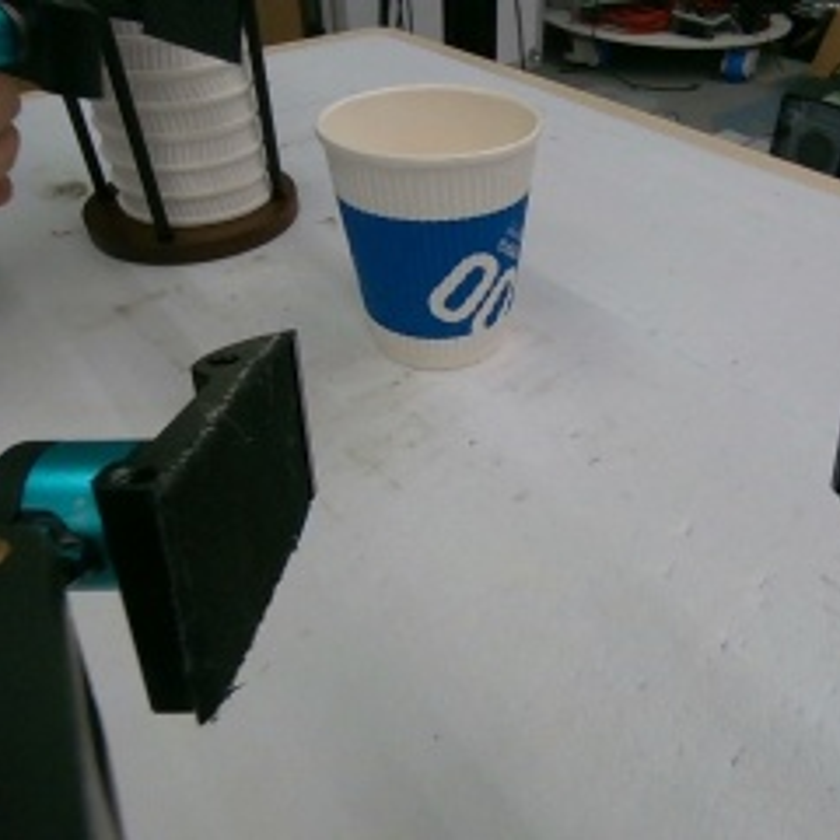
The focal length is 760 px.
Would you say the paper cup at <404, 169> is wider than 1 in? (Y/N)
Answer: Y.
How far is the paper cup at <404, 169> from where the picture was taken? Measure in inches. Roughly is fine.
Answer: 10 in.
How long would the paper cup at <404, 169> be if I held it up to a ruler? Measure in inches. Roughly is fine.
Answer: 4 in.
